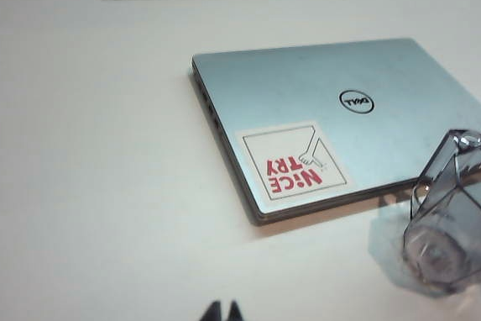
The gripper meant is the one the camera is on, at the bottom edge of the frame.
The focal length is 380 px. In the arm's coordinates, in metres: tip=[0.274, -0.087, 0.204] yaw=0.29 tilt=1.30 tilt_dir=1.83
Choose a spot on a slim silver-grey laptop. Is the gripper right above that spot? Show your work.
Slim silver-grey laptop: at (325, 126)
Going straight down, the gripper lands: below the image
Offset right in the image ≈ 0.088 m
Offset up in the image ≈ 0.267 m
Image right, in the arm's axes = (cos(yaw), sin(yaw)) = (cos(0.29), sin(0.29)) = (0.958, 0.286)
Image up, in the arm's axes = (-sin(yaw), cos(yaw)) = (-0.286, 0.958)
Move = offset right * image right + offset up * image up = 0.088 * (0.958, 0.286) + 0.267 * (-0.286, 0.958) = (0.008, 0.281) m
Goal = tip + move = (0.274, -0.087) + (0.008, 0.281) = (0.282, 0.194) m
Distance to move = sqrt(0.008^2 + 0.281^2) = 0.281 m
Lined up (within 0.02 m)? 0.281 >= 0.02, so no
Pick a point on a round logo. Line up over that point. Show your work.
Round logo: at (358, 102)
Going straight down, the gripper lands: below the image
Offset right in the image ≈ 0.131 m
Offset up in the image ≈ 0.315 m
Image right, in the arm's axes = (cos(yaw), sin(yaw)) = (cos(0.29), sin(0.29)) = (0.958, 0.286)
Image up, in the arm's axes = (-sin(yaw), cos(yaw)) = (-0.286, 0.958)
Move = offset right * image right + offset up * image up = 0.131 * (0.958, 0.286) + 0.315 * (-0.286, 0.958) = (0.035, 0.339) m
Goal = tip + move = (0.274, -0.087) + (0.035, 0.339) = (0.309, 0.252) m
Distance to move = sqrt(0.035^2 + 0.339^2) = 0.341 m
Lined up to begin with (within 0.02 m)? 0.341 >= 0.02, so no
